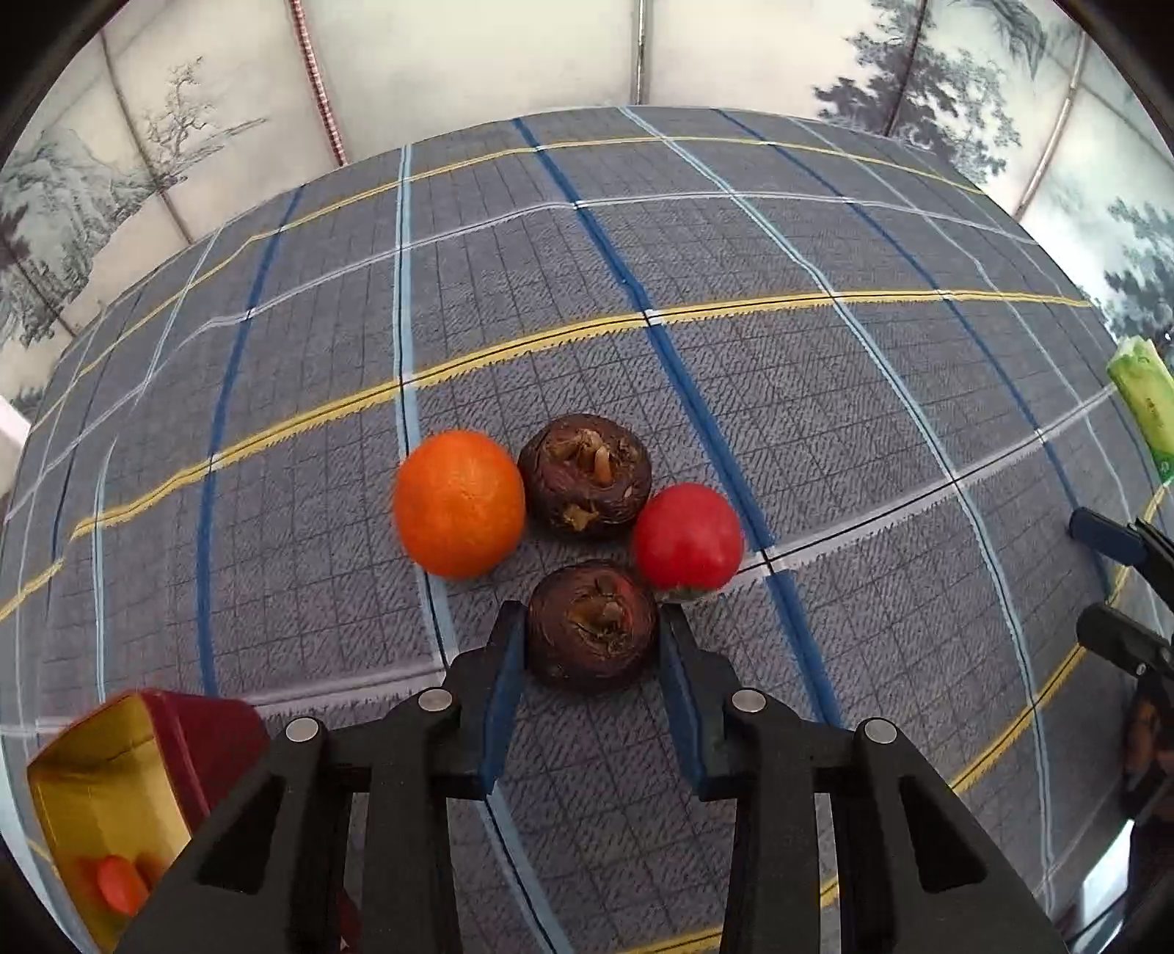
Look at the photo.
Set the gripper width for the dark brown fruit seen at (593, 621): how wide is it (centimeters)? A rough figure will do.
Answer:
Approx. 3 centimetres
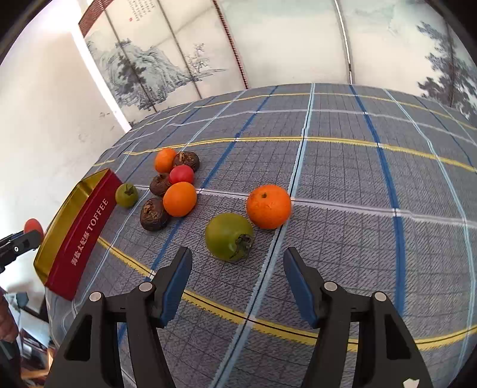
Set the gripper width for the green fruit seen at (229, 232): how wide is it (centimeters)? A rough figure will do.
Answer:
Approx. 3 centimetres
